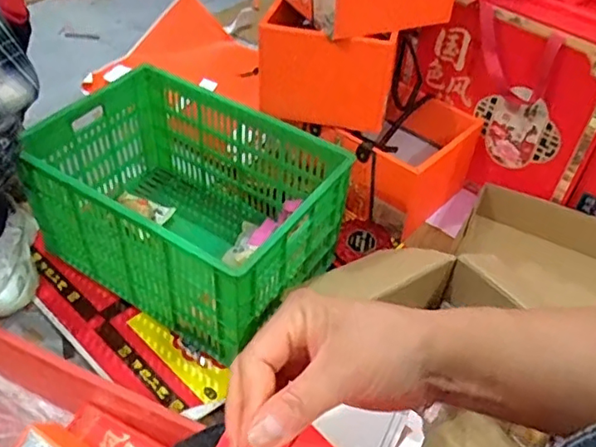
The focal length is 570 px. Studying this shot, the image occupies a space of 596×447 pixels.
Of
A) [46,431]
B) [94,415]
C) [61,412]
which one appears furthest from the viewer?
[61,412]

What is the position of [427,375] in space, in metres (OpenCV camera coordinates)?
(0.067, 0.079, 0.294)

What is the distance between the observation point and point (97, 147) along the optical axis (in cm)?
110.6

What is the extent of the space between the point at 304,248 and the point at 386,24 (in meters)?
0.45

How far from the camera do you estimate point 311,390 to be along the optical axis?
26.8cm

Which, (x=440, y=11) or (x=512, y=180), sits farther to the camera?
(x=512, y=180)

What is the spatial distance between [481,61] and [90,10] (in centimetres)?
138.4

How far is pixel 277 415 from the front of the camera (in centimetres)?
26.5

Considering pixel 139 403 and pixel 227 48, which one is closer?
pixel 139 403

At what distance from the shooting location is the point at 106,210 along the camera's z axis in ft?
2.81

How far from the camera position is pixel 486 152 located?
120.1cm

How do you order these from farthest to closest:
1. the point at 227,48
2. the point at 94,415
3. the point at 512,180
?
the point at 227,48 > the point at 512,180 > the point at 94,415

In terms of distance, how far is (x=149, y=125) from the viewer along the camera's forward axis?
1.19 metres

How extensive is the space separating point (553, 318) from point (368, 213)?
0.88 m

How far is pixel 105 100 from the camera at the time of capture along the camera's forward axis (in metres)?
1.10

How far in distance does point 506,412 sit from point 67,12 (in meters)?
1.96

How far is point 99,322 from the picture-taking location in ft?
3.20

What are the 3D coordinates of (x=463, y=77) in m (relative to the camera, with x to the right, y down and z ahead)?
(0.336, -0.296, 1.149)

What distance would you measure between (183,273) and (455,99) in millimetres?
702

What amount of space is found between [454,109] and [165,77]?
601 mm

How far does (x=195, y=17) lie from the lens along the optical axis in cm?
157.7

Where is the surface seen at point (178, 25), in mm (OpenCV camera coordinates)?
(-334, -551, 1575)

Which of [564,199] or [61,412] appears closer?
[61,412]
